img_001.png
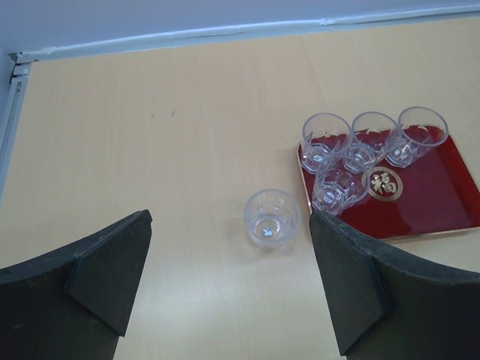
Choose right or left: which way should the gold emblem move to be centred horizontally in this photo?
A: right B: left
B
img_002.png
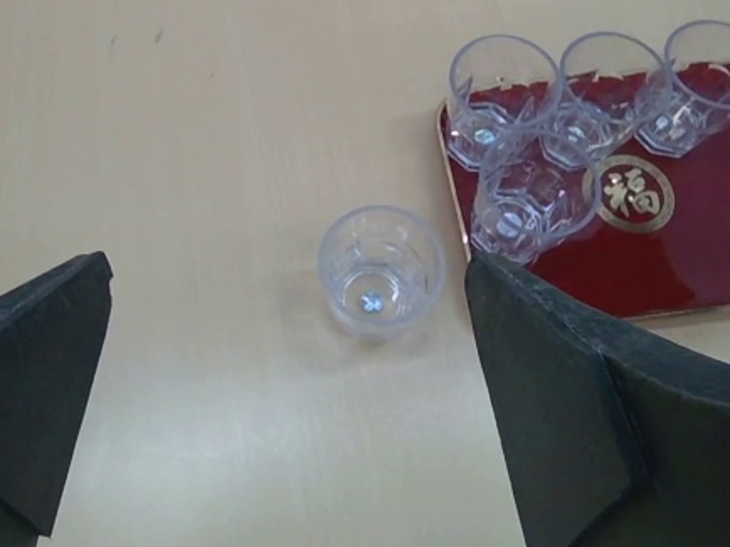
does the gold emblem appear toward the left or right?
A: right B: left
A
